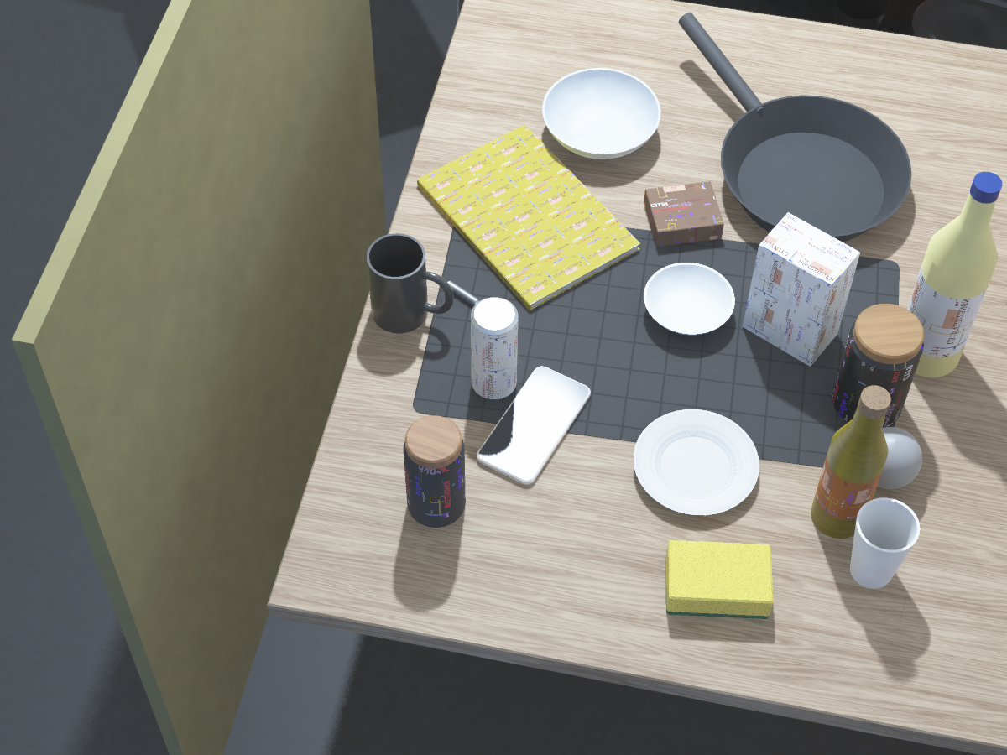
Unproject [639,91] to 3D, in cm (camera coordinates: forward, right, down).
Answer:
(224.2, 17.8, -37.5)

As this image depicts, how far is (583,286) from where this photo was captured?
209.1 cm

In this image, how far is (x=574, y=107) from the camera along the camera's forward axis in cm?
225.4

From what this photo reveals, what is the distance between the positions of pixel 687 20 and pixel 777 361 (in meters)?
0.52

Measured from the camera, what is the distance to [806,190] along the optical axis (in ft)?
7.15

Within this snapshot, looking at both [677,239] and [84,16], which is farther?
[84,16]

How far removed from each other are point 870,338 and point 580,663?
1.562 ft

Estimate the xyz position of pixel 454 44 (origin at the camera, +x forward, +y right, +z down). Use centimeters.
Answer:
(233.4, -6.7, -45.5)

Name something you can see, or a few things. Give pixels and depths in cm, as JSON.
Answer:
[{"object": "box", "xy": [683, 214], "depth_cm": 212.2}]

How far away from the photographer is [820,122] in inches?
87.86

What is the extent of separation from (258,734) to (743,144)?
1.08 meters

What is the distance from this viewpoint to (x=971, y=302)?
190.2 cm

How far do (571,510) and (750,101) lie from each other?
25.16 inches

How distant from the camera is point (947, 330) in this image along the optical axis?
6.369 ft

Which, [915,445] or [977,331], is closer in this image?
[915,445]

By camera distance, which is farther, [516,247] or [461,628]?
[516,247]

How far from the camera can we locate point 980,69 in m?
2.31

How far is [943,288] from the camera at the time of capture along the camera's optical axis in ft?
6.19
